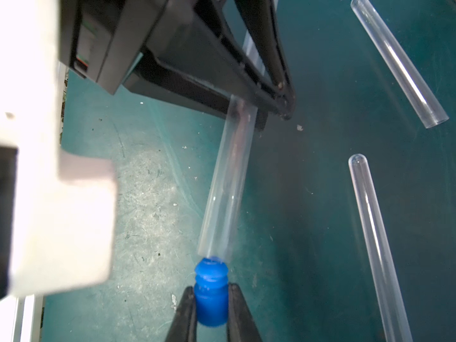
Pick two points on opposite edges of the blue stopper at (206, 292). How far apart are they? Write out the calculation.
Physical size: about 1.4 cm
Edges: (194, 292), (228, 292)
Size in the image = 228 - 194 = 34 px
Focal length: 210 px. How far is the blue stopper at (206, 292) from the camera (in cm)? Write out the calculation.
Depth = focal length * physical size / size in the image = 210 * 1.4 / 34 = 8.6 cm
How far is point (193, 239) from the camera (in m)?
0.20
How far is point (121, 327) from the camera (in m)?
0.19
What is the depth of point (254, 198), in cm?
20.0
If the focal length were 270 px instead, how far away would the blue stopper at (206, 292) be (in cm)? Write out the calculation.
Depth = focal length * physical size / size in the image = 270 * 1.4 / 34 = 11.1 cm
